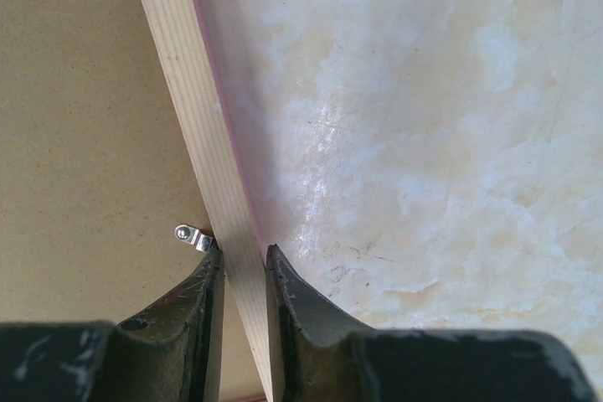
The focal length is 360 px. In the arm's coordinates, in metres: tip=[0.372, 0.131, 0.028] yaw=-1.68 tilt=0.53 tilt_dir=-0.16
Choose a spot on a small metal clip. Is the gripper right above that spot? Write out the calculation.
Small metal clip: pixel (188, 234)
Where the gripper would land: (246, 248)
Error right in the picture ≈ -0.025 m
Error up in the picture ≈ 0.005 m
Picture right, in the arm's axes = (cos(yaw), sin(yaw)) = (cos(-1.68), sin(-1.68)) = (-0.109, -0.994)
Picture up, in the arm's axes = (-sin(yaw), cos(yaw)) = (0.994, -0.109)
Move = error right · picture right + error up · picture up = -0.025 · (-0.109, -0.994) + 0.005 · (0.994, -0.109) = (0.008, 0.024) m
Goal = tip + move = (0.372, 0.131) + (0.008, 0.024) = (0.380, 0.155) m
Distance to move = √(0.008² + 0.024²) = 0.025 m
Lined up (within 0.02 m)? 0.025 ≥ 0.02, so no
